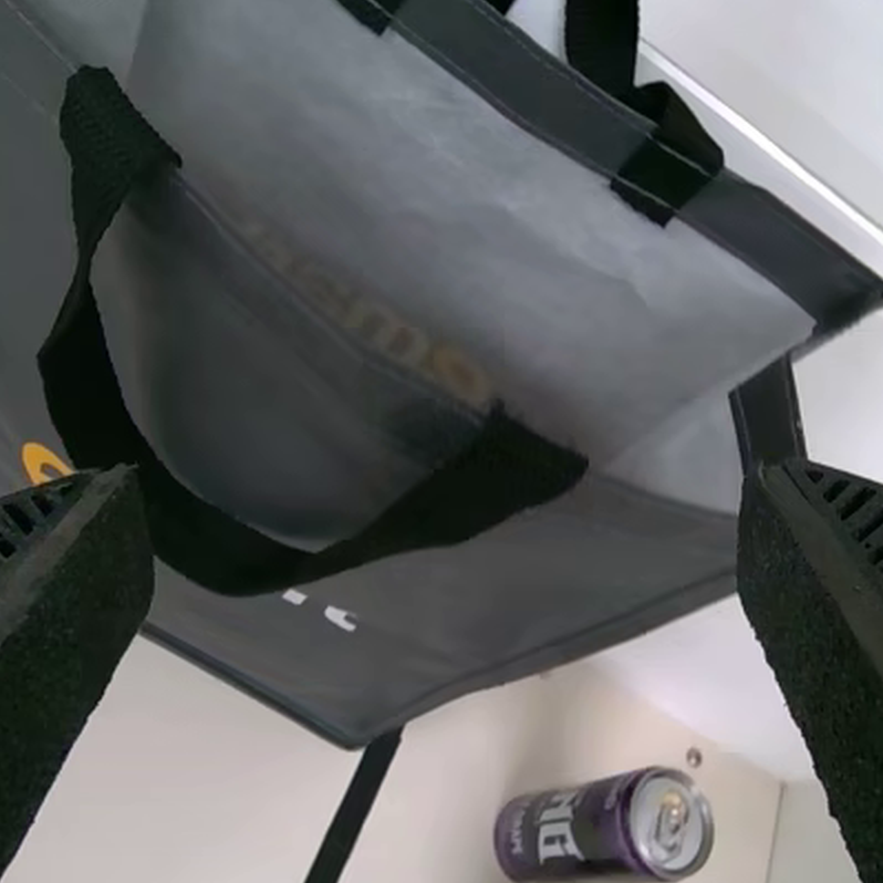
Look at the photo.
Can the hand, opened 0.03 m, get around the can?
no

